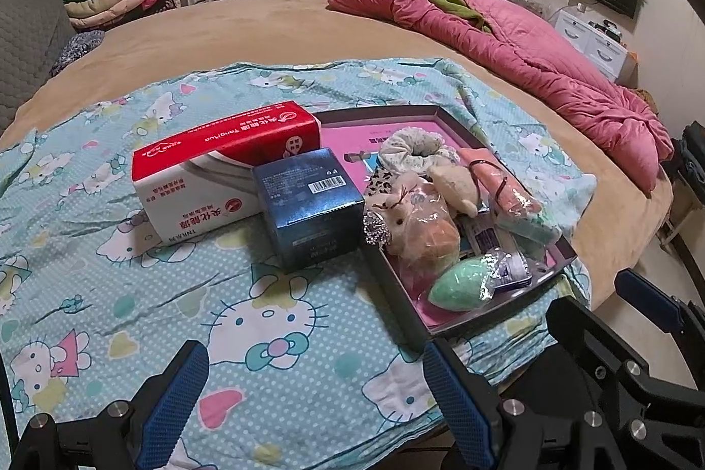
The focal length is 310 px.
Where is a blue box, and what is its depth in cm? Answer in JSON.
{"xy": [311, 200], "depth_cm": 23.6}
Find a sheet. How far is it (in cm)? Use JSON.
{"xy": [77, 310], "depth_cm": 22.8}
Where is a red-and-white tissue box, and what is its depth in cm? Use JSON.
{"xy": [193, 182], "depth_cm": 24.6}
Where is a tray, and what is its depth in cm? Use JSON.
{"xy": [353, 134], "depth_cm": 38.2}
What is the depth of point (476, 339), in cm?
23.1
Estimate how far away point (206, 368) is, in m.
0.111
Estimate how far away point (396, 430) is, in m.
0.208
